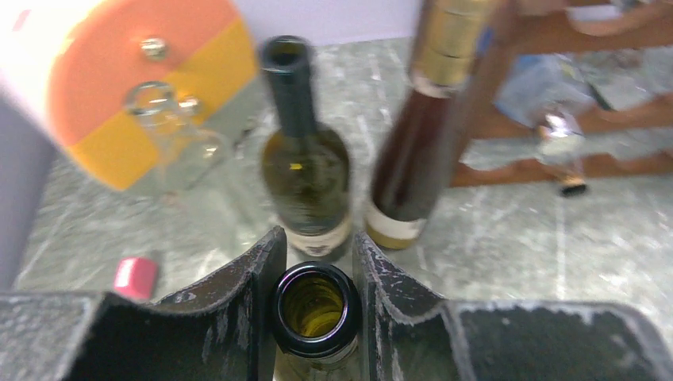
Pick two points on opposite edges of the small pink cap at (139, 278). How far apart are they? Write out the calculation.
True span ≈ 4.3 cm
Endpoints: (116, 274), (154, 281)
Span in the image = sqrt((154 - 116)^2 + (281 - 274)^2) = 39 px
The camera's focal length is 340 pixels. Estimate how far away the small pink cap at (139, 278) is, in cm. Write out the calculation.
Distance = focal length * true span / span in the image = 340 * 4.3 / 39 = 37.5 cm
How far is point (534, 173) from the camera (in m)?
0.446
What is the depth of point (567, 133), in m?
0.285
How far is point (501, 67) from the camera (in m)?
0.273
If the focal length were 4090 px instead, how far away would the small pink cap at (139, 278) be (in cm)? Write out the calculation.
Distance = focal length * true span / span in the image = 4090 * 4.3 / 39 = 450.9 cm
